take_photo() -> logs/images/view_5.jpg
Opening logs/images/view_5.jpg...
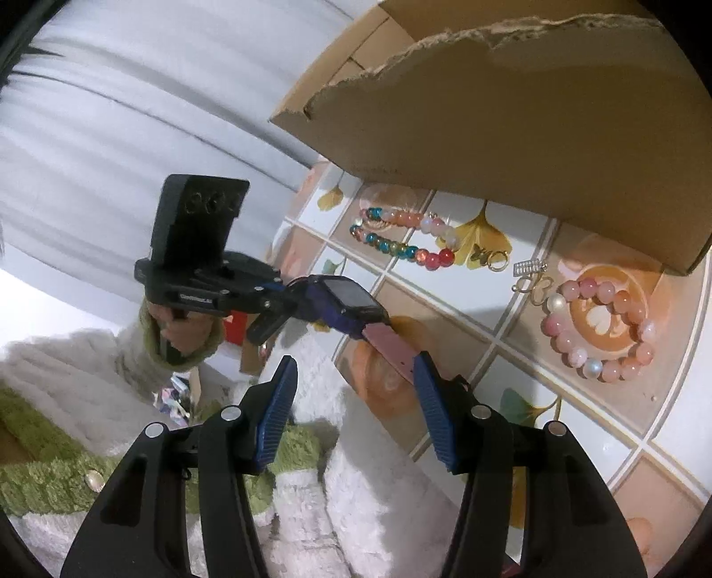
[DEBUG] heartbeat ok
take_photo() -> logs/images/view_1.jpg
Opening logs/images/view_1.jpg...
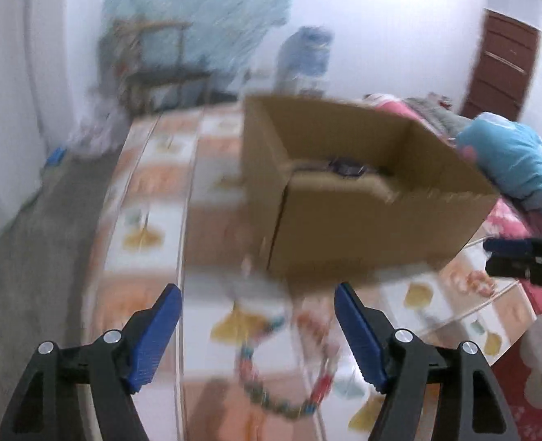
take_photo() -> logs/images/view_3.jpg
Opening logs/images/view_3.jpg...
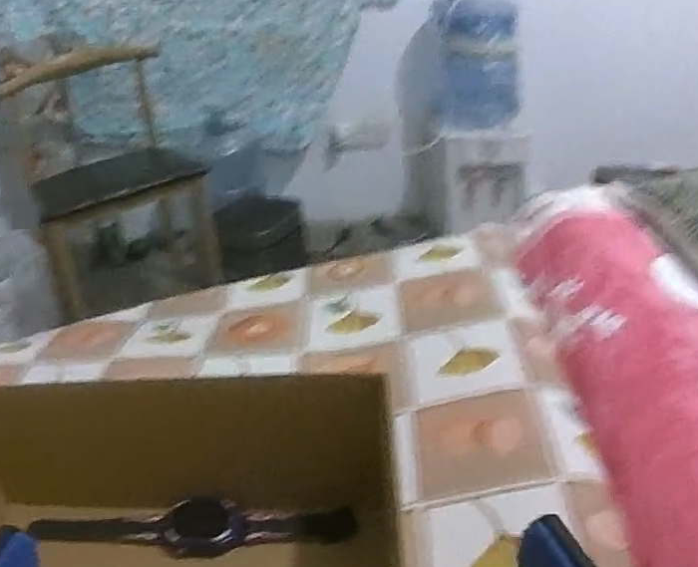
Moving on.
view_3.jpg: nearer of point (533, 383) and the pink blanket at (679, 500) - the pink blanket at (679, 500)
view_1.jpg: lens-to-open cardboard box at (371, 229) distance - 0.19 metres
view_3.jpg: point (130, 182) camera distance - 1.32 metres
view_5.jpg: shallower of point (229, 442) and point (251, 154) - point (229, 442)
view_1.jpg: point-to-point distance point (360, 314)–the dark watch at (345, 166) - 0.32 metres
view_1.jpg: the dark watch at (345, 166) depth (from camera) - 0.37 metres
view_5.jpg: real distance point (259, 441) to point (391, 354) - 0.09 metres
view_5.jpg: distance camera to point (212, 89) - 0.88 metres
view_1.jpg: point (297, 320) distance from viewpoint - 0.20 metres
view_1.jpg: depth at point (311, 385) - 0.16 metres
